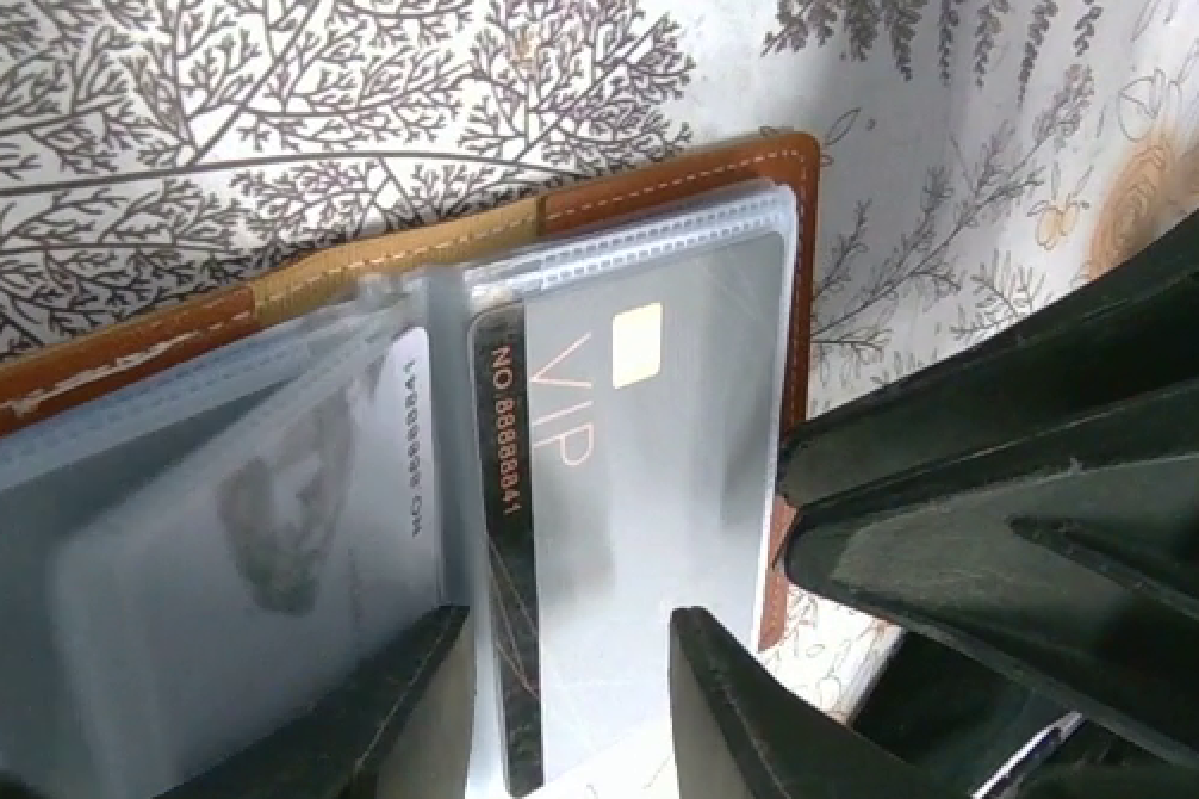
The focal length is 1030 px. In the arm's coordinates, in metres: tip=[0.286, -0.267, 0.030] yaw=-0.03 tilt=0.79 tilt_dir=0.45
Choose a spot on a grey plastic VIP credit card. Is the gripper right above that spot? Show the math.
Grey plastic VIP credit card: at (623, 478)
Where the gripper would land: (549, 599)
Gap right in the picture ~ 0.015 m
Gap up in the picture ~ 0.015 m
Picture right, in the arm's axes = (cos(yaw), sin(yaw)) = (cos(-0.03), sin(-0.03)) = (1.000, -0.030)
Picture up, in the arm's axes = (-sin(yaw), cos(yaw)) = (0.030, 1.000)
Move = gap right * picture right + gap up * picture up = 0.015 * (1.000, -0.030) + 0.015 * (0.030, 1.000) = (0.015, 0.015) m
Goal = tip + move = (0.286, -0.267) + (0.015, 0.015) = (0.301, -0.252) m
Distance to move = sqrt(0.015**2 + 0.015**2) = 0.021 m
Lined up (within 0.02 m)? 0.021 >= 0.02, so no
